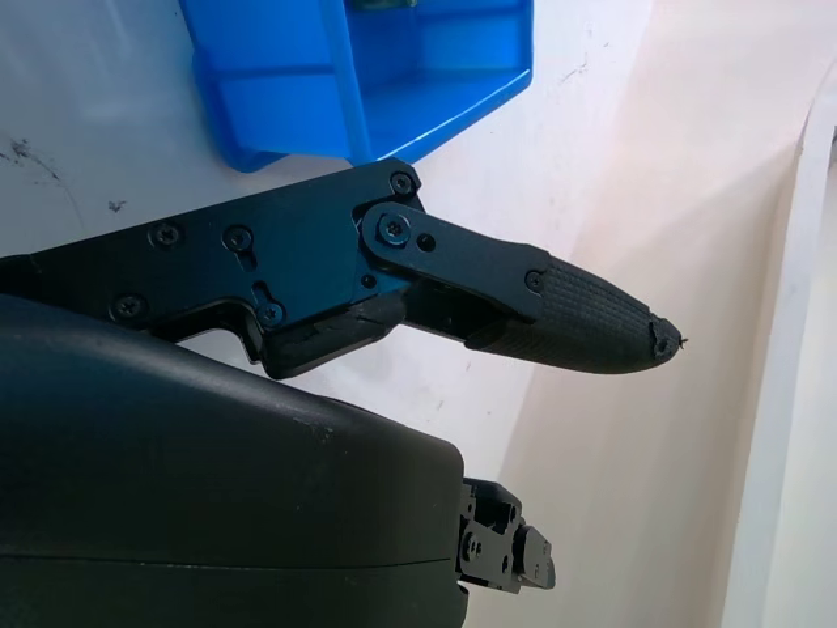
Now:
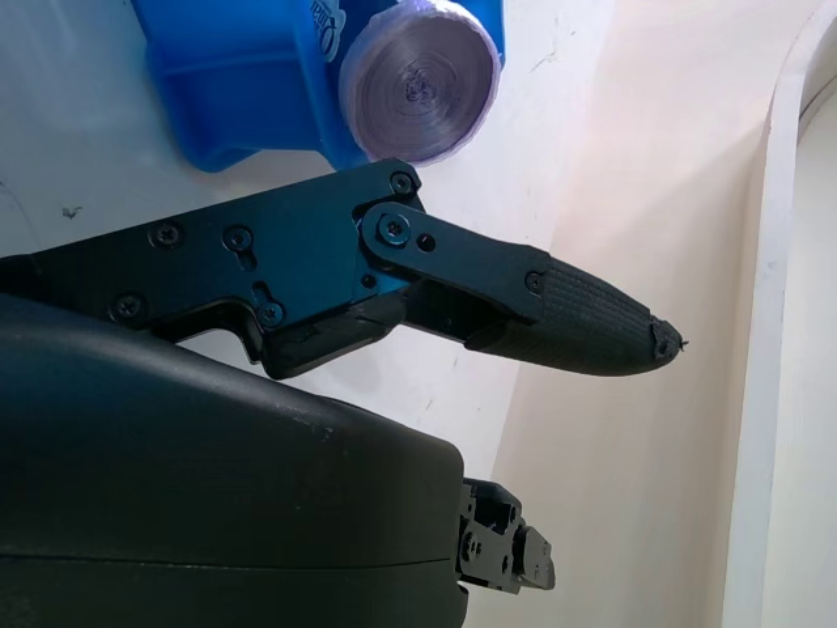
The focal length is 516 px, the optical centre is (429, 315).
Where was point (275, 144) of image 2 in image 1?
[306, 150]
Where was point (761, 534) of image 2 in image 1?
[765, 558]
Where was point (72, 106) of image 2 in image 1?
[123, 107]
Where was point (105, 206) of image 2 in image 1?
[146, 200]
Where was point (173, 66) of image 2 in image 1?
[216, 72]
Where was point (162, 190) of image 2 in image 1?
[199, 187]
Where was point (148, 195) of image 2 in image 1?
[185, 191]
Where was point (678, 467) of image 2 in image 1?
[685, 485]
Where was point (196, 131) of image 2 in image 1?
[234, 133]
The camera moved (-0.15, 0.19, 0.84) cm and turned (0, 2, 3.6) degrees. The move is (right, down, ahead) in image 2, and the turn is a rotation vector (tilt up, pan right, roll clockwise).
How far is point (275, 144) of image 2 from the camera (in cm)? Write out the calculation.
Same point in image 1: (306, 150)
Lens distortion: small
With the camera's turn undone = (306, 150) rotated by (0, -2, -3.6) degrees = (277, 157)
Disparity in y = 157 − 144 = 13 px
Pixels from centre = 157 − 315 = -158 px
Depth = (focal length × move down − pixels from centre × move ahead) ÷ disparity = (516 × 0.19 − (-158) × 0.84) ÷ 13 = (98.04 − (-132.72)) ÷ 13 = 230.76 ÷ 13 = 17.8 cm
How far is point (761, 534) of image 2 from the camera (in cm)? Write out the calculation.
Same point in image 1: (765, 558)
Lens distortion: small
With the camera's turn undone = (765, 558) rotated by (0, -2, -3.6) degrees = (754, 532)
Disparity in x = 754 − 761 = -7 px, too small to triangulate
Depth by eye ≈ 53.5 cm
